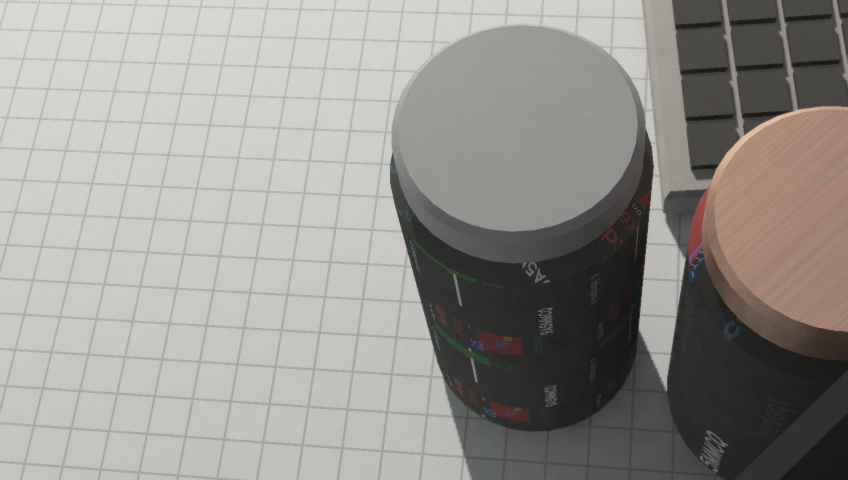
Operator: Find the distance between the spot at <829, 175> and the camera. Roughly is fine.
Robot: Approximately 13 inches.
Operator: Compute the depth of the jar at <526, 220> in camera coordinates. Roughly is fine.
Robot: 12 inches.
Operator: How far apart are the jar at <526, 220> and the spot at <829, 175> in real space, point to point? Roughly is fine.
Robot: It comes to 3 inches.
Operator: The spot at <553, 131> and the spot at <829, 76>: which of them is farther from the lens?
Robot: Farther: the spot at <829, 76>
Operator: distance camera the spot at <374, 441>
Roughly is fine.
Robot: Its depth is about 17 inches.
